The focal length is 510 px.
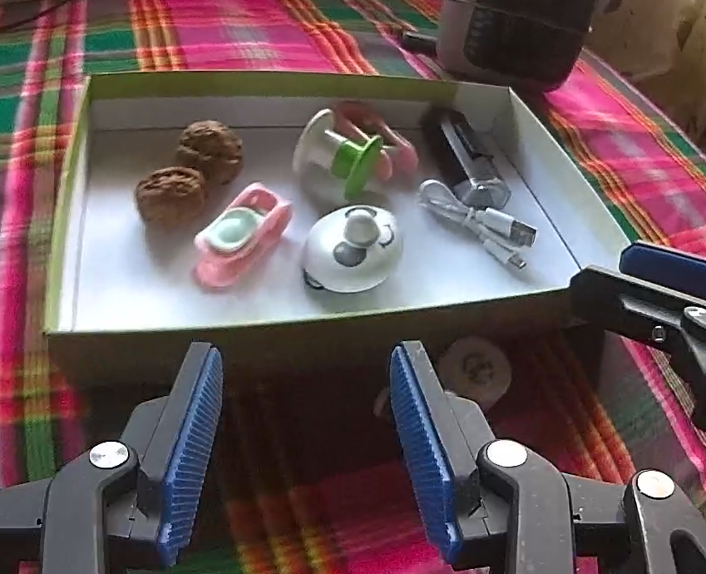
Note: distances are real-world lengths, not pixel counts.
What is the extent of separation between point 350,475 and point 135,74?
0.194 metres

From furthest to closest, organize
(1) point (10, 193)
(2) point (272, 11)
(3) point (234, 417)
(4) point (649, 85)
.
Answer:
(4) point (649, 85) → (2) point (272, 11) → (1) point (10, 193) → (3) point (234, 417)

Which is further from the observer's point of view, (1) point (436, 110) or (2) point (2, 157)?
(1) point (436, 110)

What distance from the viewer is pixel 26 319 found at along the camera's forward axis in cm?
16.2

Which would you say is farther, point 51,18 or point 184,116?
point 51,18

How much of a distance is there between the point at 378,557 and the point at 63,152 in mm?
224

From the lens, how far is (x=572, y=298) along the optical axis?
6.41 inches

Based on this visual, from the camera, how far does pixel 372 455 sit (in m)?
0.168

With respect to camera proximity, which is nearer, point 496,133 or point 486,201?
point 486,201

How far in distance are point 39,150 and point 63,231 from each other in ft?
0.311

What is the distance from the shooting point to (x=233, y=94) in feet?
0.769

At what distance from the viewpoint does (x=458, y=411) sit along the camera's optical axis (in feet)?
0.315

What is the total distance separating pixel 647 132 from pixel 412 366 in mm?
412

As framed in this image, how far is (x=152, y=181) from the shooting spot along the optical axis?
186mm

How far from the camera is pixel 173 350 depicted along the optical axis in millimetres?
146

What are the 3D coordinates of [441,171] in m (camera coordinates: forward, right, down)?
(0.266, 0.048, -0.060)

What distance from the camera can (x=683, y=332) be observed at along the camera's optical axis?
0.121 metres

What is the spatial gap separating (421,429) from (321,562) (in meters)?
0.079

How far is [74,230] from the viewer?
0.173 metres

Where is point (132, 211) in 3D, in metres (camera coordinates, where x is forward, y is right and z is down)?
(0.202, -0.094, -0.031)

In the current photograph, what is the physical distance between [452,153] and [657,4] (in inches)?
27.99

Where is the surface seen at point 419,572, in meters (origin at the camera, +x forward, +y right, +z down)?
(0.146, 0.023, 0.092)

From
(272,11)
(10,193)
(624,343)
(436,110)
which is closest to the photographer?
(10,193)
